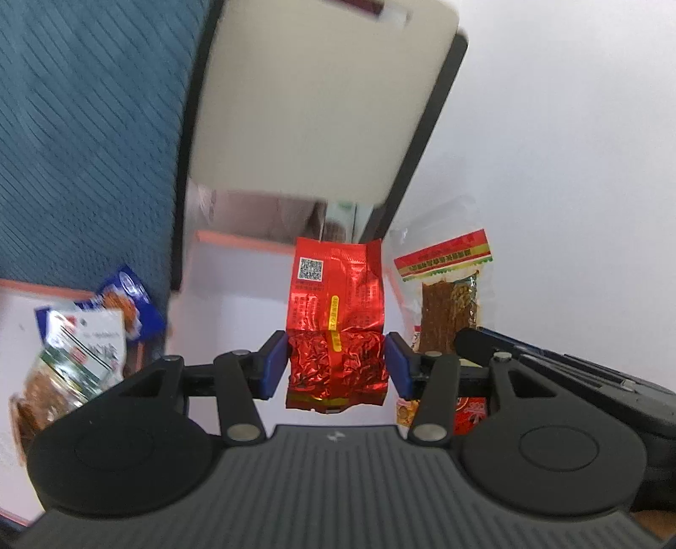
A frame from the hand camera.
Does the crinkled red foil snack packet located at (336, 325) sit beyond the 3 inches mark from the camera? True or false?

true

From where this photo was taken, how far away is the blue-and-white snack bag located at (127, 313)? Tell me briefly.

Roughly 14.2 inches from the viewpoint.

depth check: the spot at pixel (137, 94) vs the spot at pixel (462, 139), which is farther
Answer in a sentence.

The spot at pixel (462, 139) sits farther back.

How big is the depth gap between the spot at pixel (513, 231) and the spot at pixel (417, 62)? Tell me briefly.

5.8 inches, approximately.

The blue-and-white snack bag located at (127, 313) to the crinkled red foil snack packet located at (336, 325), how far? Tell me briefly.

About 13.7 inches.

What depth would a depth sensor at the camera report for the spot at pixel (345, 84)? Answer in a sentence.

Its depth is about 13.6 inches.

